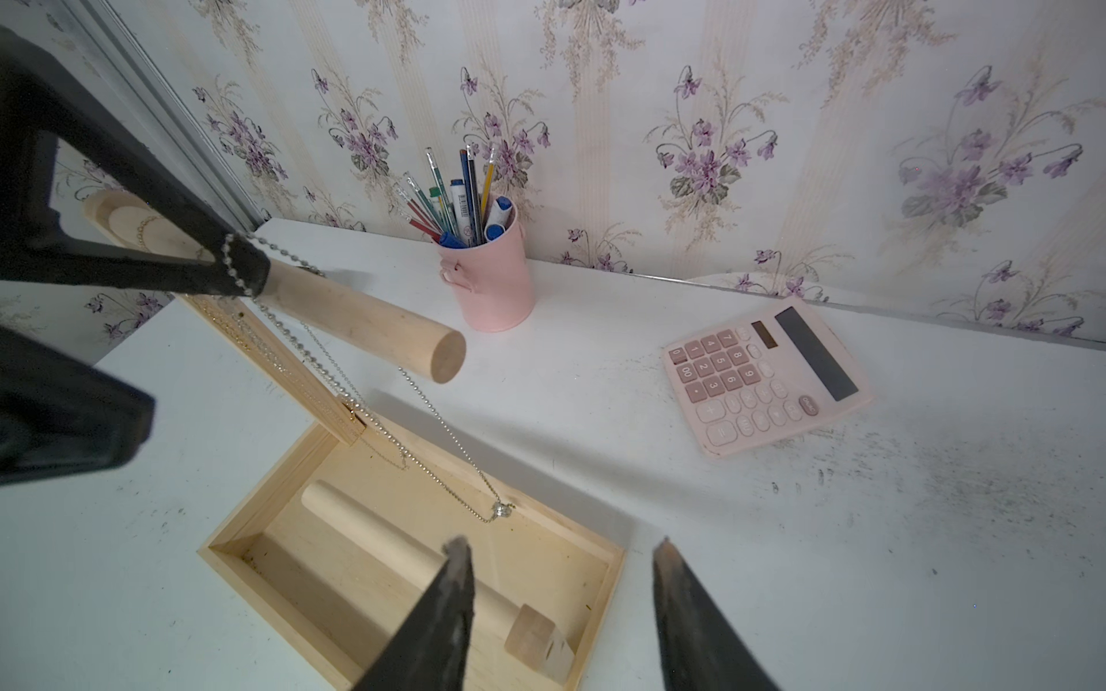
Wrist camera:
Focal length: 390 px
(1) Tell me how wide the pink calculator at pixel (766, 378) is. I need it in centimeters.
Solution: Probably around 14.9 cm.
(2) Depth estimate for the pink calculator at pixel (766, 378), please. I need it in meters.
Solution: Depth: 0.357 m.
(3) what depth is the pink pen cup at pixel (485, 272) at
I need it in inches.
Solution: 15.4 in, roughly.
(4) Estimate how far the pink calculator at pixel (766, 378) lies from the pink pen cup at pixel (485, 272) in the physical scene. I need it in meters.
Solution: The distance is about 0.284 m.
